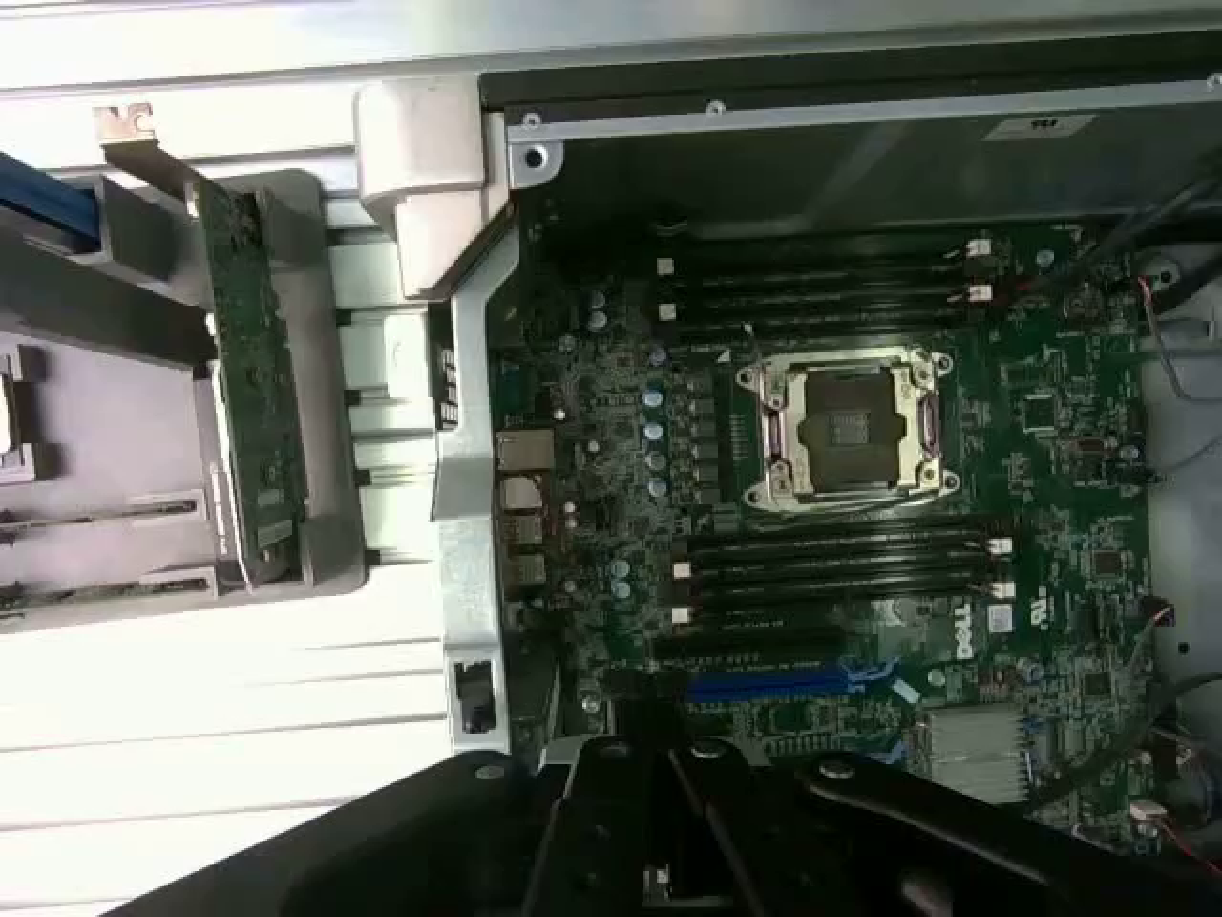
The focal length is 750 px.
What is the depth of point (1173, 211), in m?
0.270
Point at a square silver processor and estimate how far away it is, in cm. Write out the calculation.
Location: (850, 428)
Edge pixels: (760, 436), (937, 425)
Size in the image = sqrt((937 - 760)^2 + (436 - 425)^2) = 177 px
Physical size: about 8.4 cm
Distance from the camera = focal length * physical size / size in the image = 750 * 8.4 / 177 = 35.6 cm
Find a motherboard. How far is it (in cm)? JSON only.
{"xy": [821, 478], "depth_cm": 35.2}
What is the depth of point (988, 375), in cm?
35.5
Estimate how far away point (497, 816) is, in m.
0.096
